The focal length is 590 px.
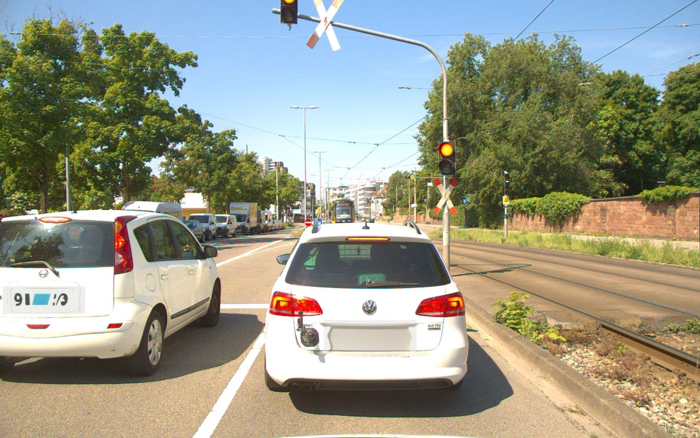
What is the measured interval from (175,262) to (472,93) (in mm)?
51691

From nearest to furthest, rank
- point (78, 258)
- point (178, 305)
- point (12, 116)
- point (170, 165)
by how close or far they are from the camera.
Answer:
point (78, 258) → point (178, 305) → point (12, 116) → point (170, 165)

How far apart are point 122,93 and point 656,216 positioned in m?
27.6

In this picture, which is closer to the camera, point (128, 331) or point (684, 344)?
point (128, 331)

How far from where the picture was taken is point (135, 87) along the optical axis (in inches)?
1353

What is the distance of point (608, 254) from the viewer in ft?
61.9

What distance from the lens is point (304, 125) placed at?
48928 millimetres

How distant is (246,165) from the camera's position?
7180 centimetres

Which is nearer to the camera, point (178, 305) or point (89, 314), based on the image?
point (89, 314)

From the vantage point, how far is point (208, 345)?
7.03 metres

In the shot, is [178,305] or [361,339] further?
[178,305]

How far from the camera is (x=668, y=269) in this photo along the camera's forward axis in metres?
14.5

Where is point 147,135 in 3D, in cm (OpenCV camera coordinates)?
(-1165, -428, 3300)

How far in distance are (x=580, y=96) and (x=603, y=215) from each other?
22.9 m

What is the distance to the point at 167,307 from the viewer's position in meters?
5.99

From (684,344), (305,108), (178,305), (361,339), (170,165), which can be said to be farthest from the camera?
(305,108)

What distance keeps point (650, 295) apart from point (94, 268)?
878 centimetres

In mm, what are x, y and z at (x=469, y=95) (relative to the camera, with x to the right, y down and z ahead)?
(10625, -10742, 55179)

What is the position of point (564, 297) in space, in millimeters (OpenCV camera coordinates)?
(3482, 1305, 9838)

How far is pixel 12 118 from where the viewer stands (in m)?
22.3

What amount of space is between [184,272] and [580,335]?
4904 millimetres

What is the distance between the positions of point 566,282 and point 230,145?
1847 inches

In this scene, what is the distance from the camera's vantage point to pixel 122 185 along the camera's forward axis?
119 feet
